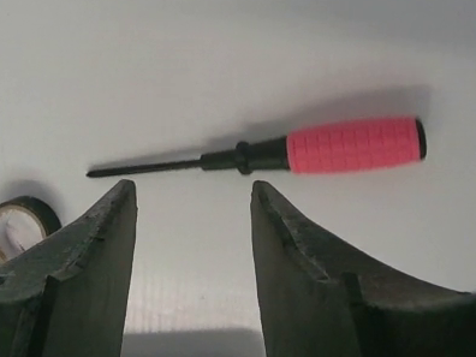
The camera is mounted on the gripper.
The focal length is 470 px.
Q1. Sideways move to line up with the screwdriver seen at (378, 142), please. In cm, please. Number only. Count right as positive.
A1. 7.6

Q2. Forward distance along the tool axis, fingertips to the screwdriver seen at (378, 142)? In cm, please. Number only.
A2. 3.7

